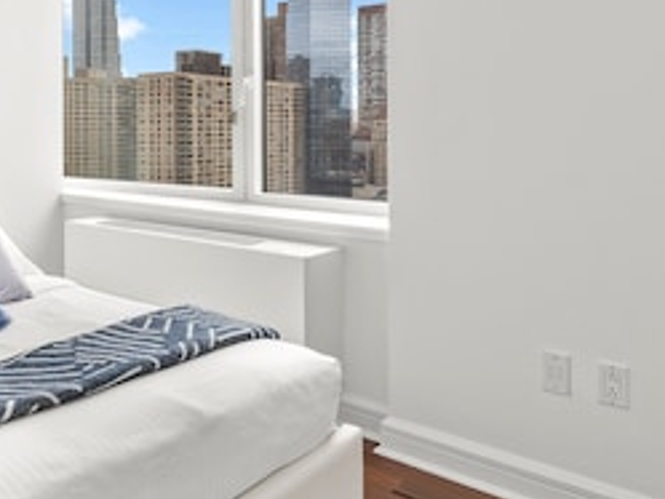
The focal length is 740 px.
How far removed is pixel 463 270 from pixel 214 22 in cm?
177

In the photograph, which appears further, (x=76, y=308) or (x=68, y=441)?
(x=76, y=308)

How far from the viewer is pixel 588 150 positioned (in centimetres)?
236

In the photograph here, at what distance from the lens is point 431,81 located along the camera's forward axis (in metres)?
2.57

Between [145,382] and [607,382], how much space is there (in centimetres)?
136

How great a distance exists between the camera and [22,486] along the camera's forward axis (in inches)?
51.2

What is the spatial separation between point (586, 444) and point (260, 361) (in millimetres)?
1054

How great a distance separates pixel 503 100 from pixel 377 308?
2.96 feet

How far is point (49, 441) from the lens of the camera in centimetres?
144

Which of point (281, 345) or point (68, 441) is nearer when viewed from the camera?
point (68, 441)

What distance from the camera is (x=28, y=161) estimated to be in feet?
11.6

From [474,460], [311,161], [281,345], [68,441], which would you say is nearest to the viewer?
[68,441]

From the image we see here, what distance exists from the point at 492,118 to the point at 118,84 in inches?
89.2

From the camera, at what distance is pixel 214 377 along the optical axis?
1.85 meters

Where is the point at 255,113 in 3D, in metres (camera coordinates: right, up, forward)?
(-0.37, 0.64, 3.45)

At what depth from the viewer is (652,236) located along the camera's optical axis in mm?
2310

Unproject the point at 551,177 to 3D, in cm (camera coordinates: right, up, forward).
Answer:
(63, 24, 243)

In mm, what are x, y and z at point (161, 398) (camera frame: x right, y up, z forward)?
(-390, -329, 1675)

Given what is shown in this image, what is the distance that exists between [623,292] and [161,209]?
1.92 m

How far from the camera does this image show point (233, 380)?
1857mm

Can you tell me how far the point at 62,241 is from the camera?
3.80 m

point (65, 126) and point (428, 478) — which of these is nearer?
point (428, 478)

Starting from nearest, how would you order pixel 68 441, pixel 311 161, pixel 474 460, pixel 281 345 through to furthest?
pixel 68 441
pixel 281 345
pixel 474 460
pixel 311 161
